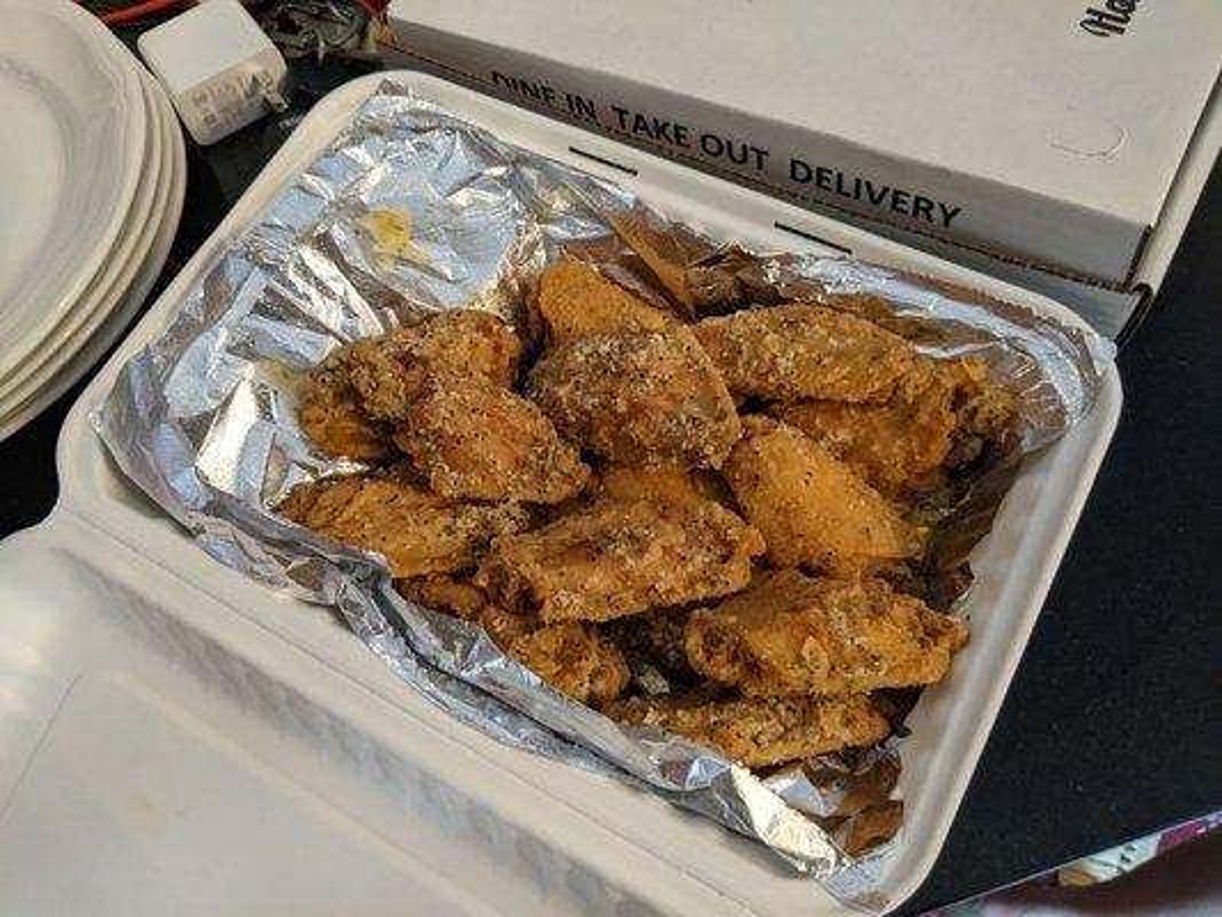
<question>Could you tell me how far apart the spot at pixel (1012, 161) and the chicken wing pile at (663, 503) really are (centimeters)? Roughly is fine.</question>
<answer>15</answer>
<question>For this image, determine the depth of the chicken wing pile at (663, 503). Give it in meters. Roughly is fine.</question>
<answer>0.53</answer>
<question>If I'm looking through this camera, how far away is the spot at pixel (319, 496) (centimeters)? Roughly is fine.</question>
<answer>54</answer>
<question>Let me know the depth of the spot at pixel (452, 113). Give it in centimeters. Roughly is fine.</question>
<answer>60</answer>
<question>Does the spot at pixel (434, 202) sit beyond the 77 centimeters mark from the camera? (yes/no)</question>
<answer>no</answer>
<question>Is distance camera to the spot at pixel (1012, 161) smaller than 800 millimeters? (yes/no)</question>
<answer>yes</answer>
